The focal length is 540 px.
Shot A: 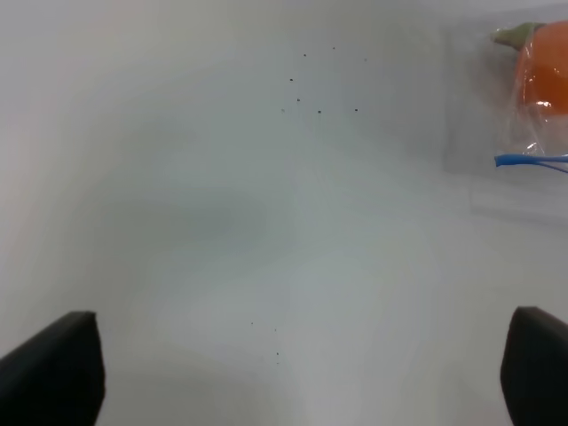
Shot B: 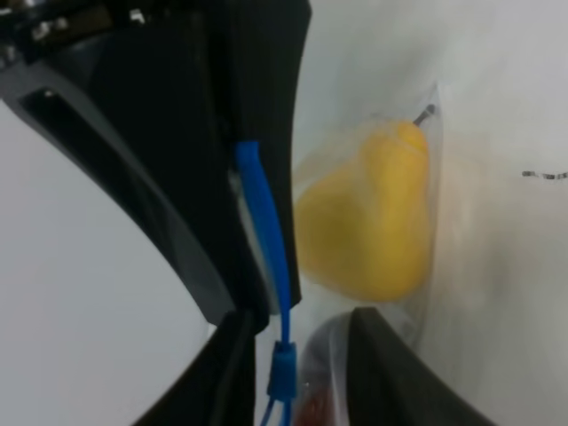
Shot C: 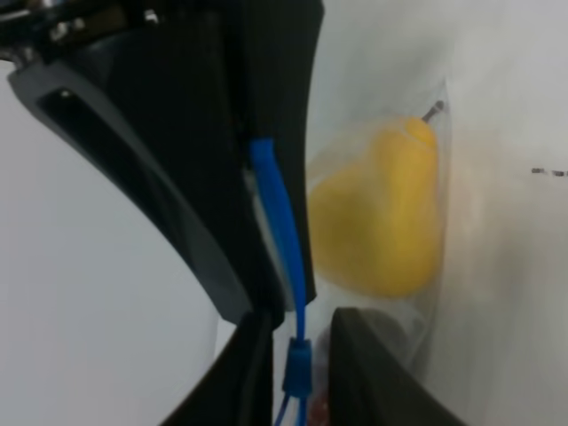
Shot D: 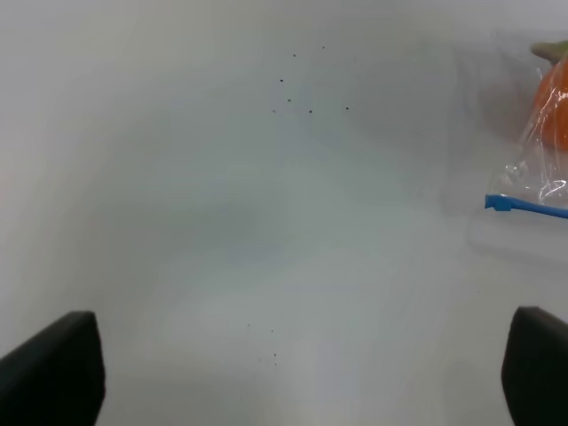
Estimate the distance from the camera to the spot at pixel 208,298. Roughly 39.1 cm.
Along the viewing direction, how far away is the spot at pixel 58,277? Roughly 40.2 cm.
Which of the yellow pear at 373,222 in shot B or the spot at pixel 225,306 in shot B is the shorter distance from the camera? The spot at pixel 225,306 in shot B.
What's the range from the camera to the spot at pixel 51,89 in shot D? Roughly 49.6 cm.
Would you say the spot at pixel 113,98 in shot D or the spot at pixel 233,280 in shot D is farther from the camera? The spot at pixel 113,98 in shot D.
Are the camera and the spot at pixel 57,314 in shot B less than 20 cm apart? No.
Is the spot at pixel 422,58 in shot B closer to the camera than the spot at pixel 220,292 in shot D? Yes.
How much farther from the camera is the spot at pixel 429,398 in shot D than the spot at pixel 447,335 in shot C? 10.1 cm.
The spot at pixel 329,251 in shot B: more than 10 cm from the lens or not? Yes.
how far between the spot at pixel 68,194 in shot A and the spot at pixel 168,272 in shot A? Roughly 11.1 cm.
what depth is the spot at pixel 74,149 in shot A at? Roughly 46.0 cm.
